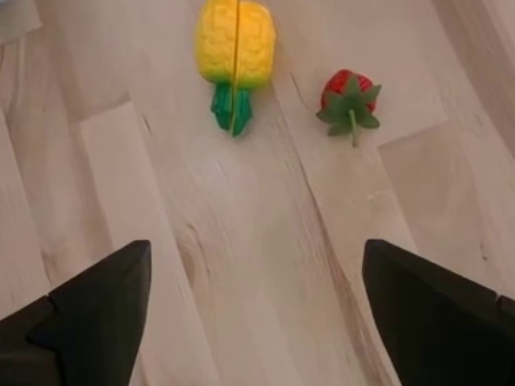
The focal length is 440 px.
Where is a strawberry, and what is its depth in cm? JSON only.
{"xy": [348, 99], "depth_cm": 24.6}
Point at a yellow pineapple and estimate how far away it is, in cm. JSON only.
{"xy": [236, 46], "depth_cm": 24.5}
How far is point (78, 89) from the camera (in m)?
0.303
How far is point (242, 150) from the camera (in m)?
0.281
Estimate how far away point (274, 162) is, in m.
0.277
